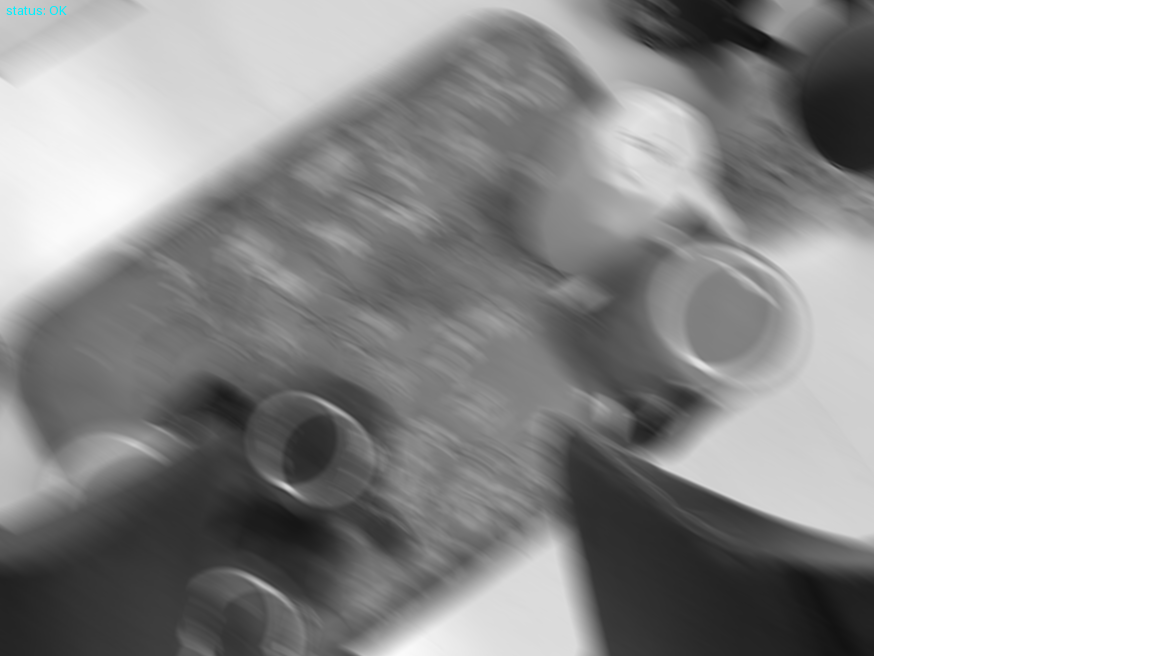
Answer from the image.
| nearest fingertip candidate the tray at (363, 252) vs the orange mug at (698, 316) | the orange mug |
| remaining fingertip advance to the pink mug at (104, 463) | 7.6 cm |
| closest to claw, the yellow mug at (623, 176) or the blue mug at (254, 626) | the blue mug |
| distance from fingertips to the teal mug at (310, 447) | 14.2 cm |
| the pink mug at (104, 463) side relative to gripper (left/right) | left |
